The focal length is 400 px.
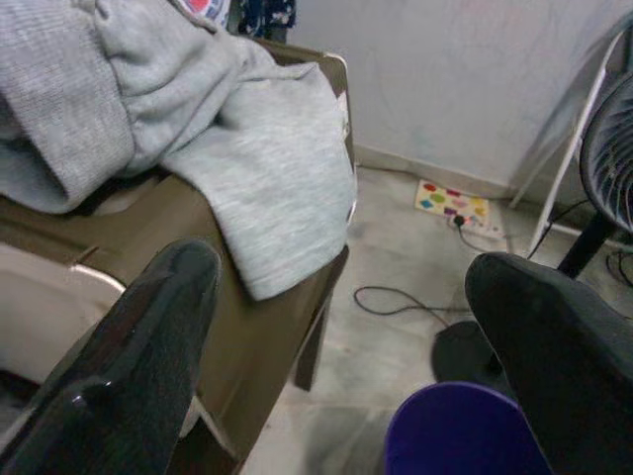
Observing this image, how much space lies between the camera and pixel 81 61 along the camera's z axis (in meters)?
0.173

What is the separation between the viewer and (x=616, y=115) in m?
0.522

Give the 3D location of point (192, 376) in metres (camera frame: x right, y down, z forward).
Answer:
(-0.027, 0.029, 0.085)

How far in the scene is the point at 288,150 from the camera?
271 millimetres

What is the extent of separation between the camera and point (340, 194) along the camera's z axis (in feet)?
1.012

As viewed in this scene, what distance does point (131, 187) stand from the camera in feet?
0.773

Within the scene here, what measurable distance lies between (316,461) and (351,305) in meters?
0.405

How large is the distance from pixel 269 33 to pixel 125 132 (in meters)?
1.248

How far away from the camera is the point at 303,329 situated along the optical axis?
0.391 meters

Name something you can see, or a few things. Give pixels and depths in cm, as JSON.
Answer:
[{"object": "grey garment", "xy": [198, 130], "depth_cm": 25.4}, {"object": "brown box", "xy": [258, 327], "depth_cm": 29.7}]

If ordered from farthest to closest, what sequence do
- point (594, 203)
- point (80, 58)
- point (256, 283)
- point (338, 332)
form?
point (338, 332)
point (594, 203)
point (256, 283)
point (80, 58)

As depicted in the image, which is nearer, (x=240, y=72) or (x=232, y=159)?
(x=232, y=159)

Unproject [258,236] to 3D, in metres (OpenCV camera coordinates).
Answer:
(-0.038, -0.001, 0.246)

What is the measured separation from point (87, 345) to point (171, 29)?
19.9cm

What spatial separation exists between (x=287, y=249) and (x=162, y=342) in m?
0.194

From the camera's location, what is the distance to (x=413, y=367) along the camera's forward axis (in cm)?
99.9

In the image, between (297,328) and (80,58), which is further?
(297,328)

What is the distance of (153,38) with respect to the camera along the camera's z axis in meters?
0.198
